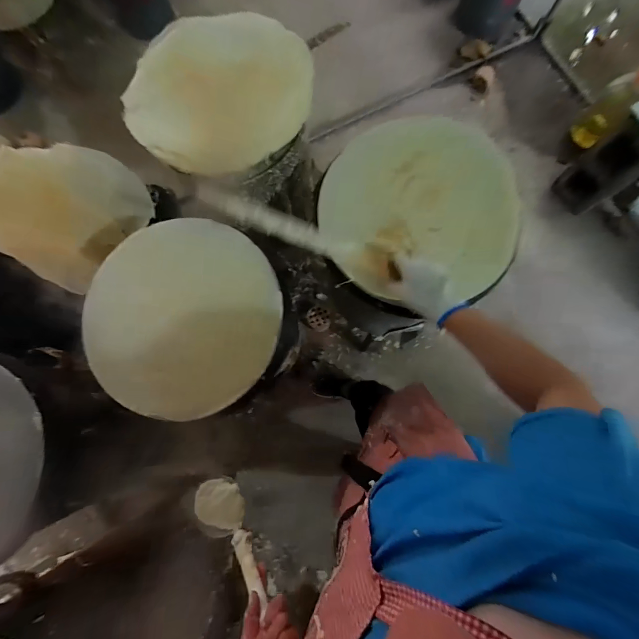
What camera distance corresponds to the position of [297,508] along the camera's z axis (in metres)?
1.294

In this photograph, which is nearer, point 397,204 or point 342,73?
point 397,204

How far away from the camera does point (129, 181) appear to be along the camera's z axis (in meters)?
0.891

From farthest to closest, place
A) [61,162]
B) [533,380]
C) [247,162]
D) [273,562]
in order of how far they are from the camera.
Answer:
[273,562] → [61,162] → [247,162] → [533,380]

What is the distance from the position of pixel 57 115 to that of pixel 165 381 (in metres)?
1.796

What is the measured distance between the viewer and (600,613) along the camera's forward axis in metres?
0.153

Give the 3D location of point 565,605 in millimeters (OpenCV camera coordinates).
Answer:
(124, 144, 163)

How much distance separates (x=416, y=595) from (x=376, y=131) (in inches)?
27.62

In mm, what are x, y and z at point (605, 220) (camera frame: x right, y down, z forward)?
(1405, -485, 1587)

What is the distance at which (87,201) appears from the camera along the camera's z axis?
883 millimetres

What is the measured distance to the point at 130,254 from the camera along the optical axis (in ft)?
2.134

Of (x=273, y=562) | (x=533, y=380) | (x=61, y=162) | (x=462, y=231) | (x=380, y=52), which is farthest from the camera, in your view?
(x=380, y=52)

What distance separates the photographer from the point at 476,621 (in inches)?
7.31

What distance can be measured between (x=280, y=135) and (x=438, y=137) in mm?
315

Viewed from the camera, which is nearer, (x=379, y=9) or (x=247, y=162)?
(x=247, y=162)

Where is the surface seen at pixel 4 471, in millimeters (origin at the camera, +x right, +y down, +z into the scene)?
(-593, 286, 609)

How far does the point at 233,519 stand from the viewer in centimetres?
55.6

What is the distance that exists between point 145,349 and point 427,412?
1.833 ft

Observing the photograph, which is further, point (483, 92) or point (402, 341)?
point (483, 92)

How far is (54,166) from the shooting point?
82.4cm

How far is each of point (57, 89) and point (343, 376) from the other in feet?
6.476

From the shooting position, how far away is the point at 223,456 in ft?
4.426

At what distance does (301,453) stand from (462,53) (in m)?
2.227
